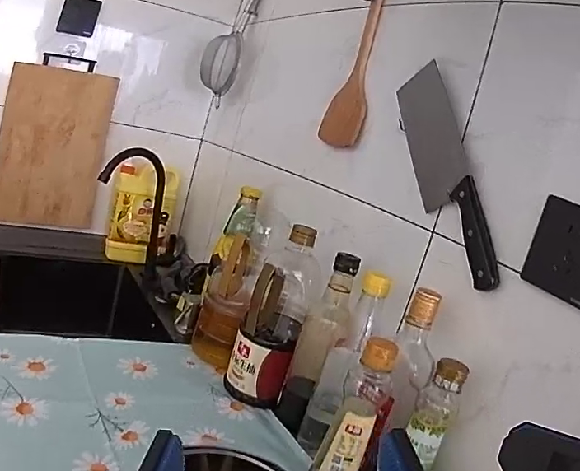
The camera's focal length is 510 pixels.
**what depth is the spot at pixel (x=190, y=141) at
Give it in cm. Number only.**
123.1

**Quick one: depth of the spot at pixel (x=38, y=277) (cm)? Number only.**
103.5

**What is the depth value of the spot at pixel (x=223, y=303) (cm)? Number only.**
76.2

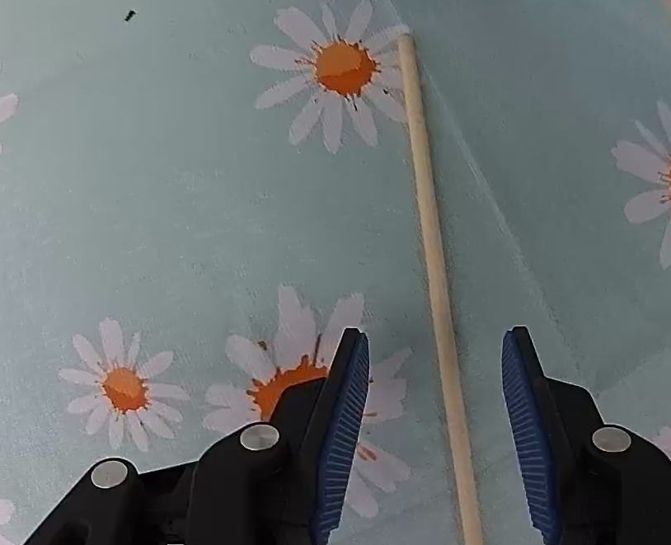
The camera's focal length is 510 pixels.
**what depth is the spot at pixel (x=126, y=452) at
Give it in cm. Number only.**
13.3

**Quick one: depth of the spot at pixel (x=570, y=51) (cm)? Number only.**
15.7

**What is the depth value of the spot at pixel (x=76, y=420) (cm)? Number only.**
13.3

